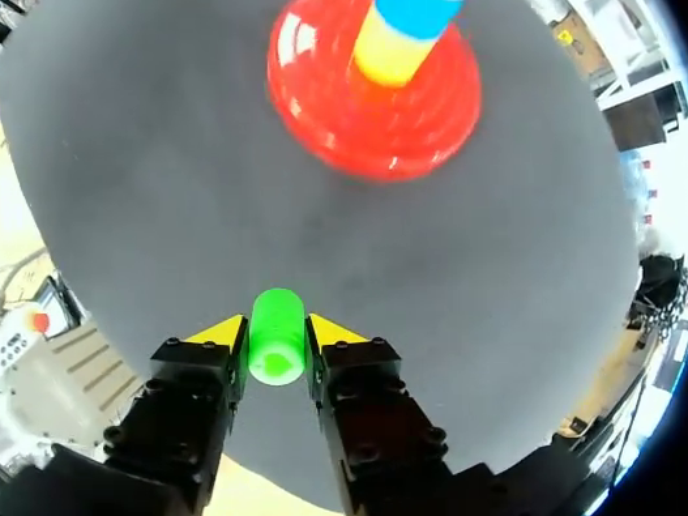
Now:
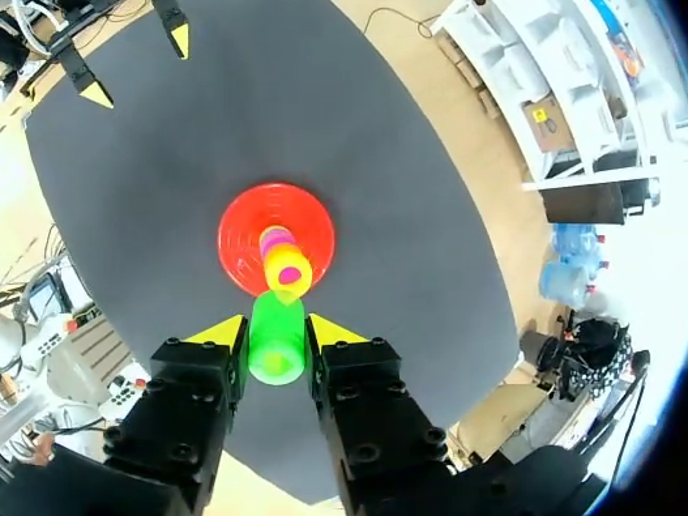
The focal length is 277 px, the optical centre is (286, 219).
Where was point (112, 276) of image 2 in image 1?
[73, 203]
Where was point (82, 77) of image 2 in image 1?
moved
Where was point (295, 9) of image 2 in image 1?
out of view
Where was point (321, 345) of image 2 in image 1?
on the gripper
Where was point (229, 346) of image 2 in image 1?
on the gripper
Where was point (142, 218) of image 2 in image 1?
[123, 87]
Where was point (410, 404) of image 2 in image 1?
on the gripper
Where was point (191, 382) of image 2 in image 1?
on the gripper
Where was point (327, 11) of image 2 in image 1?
out of view
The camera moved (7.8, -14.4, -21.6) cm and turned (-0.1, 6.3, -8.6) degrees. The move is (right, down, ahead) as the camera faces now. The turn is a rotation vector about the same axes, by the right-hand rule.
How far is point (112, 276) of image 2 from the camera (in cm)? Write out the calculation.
Same point in image 1: (73, 203)
Lens distortion: too large to triangulate
Depth ~ 39.7 cm
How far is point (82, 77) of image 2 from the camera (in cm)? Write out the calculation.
Same point in image 1: it moved, so can't triangulate
Depth ~ 18.1 cm
